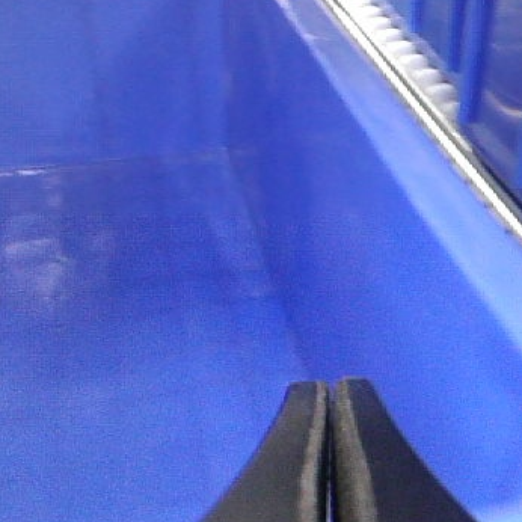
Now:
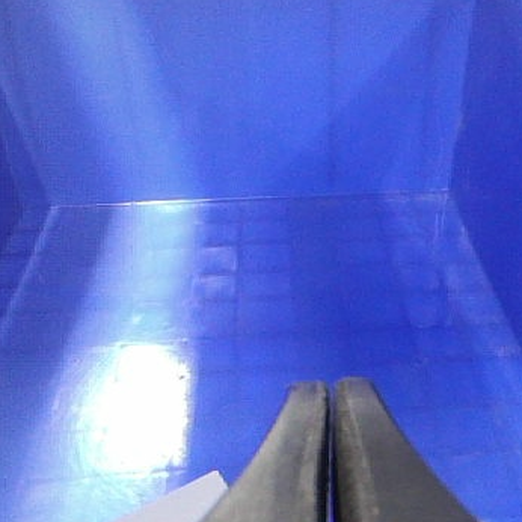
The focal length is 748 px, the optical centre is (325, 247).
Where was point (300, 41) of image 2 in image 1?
[52, 5]
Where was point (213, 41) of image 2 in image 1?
out of view
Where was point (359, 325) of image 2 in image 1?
[126, 282]
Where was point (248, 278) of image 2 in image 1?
[15, 247]
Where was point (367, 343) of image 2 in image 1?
[132, 298]
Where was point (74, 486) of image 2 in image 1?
out of view
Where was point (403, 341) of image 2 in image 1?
[168, 293]
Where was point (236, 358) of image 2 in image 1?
out of view
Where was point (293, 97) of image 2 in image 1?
[53, 63]
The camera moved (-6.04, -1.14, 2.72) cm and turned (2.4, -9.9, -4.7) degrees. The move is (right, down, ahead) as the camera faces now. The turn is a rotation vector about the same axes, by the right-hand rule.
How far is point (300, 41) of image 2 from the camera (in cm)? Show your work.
Same point in image 1: (52, 5)
Lens distortion: small
Without the rotation = (52, 5) rotated by (-2.4, 9.9, 4.7) degrees = (211, 34)
Disparity in x = 211 - 300 = -89 px
Pixels from centre = 211 - 325 = -114 px
Depth = (focal length * move right - pixels from centre * move ahead) / disparity = (748 * (-6.04) - (-114) * 2.72) / (-89) = (-4517.92 - (-310.08)) / (-89) = -4207.84 / (-89) = 47.3 cm
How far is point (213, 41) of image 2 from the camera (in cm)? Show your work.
Same point in image 1: out of view, so can't triangulate
Depth ≈ 47.8 cm
